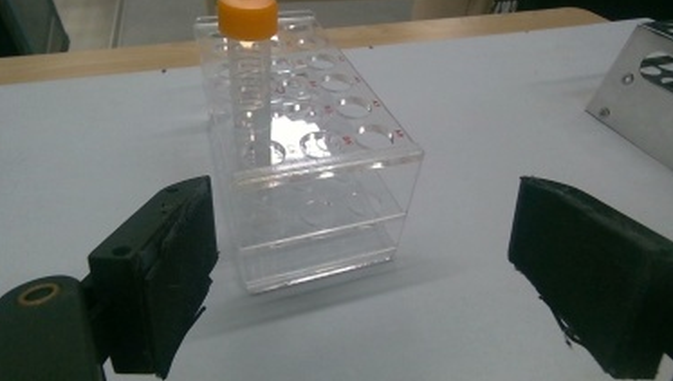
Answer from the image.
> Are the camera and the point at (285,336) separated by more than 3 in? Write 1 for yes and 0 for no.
1
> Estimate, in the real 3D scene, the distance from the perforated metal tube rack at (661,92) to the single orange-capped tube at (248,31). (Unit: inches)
About 11.9 in.
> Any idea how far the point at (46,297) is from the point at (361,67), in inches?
About 13.4 in.
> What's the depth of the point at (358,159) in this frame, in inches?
About 6.2 in.
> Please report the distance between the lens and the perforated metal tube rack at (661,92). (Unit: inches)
About 11.2 in.
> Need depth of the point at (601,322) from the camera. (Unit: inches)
About 2.9 in.
